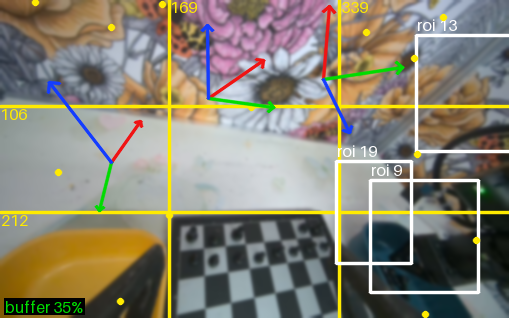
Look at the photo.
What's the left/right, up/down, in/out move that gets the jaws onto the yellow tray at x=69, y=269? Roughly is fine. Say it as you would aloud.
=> two hundred thirty millimetres left, one hundred forty-two millimetres down and eighty-five millimetres forward
